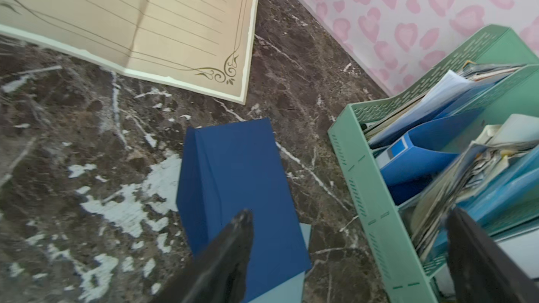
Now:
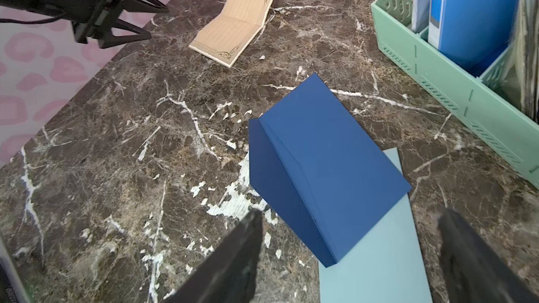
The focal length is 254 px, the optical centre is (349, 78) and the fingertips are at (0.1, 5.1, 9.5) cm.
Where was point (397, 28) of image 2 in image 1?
[358, 134]
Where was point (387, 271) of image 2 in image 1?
out of view
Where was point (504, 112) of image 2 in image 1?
[401, 239]
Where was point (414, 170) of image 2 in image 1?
[316, 251]
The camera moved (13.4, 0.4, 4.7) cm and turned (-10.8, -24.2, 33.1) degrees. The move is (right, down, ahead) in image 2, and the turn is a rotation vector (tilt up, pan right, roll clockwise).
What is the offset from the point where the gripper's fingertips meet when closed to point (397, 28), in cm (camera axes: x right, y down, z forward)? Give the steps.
In image 1: (358, 134)
Lens distortion: small
Corrected for the turn = (358, 134) rotated by (10.8, 24.2, -33.1) degrees = (486, 43)
Disparity in x = 486 − 397 = 89 px
Pixels from centre = 486 − 349 = 137 px
Depth = (focal length × move right − pixels from centre × move ahead) ÷ disparity = (254 × 13.4 − 137 × 4.7) ÷ 89 = (3403.6 − 643.9) ÷ 89 = 2759.7 ÷ 89 = 31.0 cm
Right of the camera ≈ 5.8 cm
Down from the camera ≈ -5.7 cm
Offset = (right, down, depth) − fingertips = (5.8, -5.7, 31.0) − (0.1, 5.1, 9.5) = (5.7, -10.8, 21.5) cm
If I closed now, would that point be between the fingertips? no
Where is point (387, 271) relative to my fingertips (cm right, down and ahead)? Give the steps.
In image 1: out of view, so can't triangulate
Depth by eye ≈ 26.0 cm
Right of the camera ≈ 3.9 cm
Down from the camera ≈ 18.4 cm
Offset = (right, down, depth) − fingertips = (3.9, 18.4, 26.0) − (0.1, 5.1, 9.5) = (3.8, 13.3, 16.5) cm
If I closed now, would that point be between the fingertips? no
